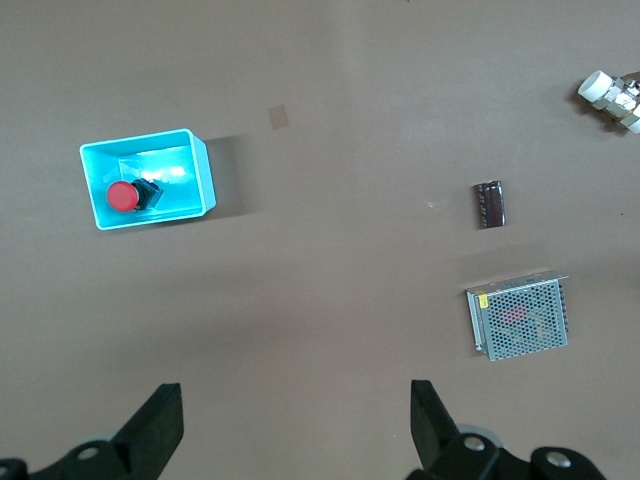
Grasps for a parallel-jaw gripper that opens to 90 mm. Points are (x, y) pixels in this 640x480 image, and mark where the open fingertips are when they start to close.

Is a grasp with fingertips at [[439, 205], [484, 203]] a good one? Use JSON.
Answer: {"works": false, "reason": "finger_hits_object"}

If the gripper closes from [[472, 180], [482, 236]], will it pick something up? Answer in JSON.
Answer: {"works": false, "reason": "slips"}

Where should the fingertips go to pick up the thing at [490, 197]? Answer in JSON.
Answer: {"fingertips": [[472, 207], [506, 201]]}

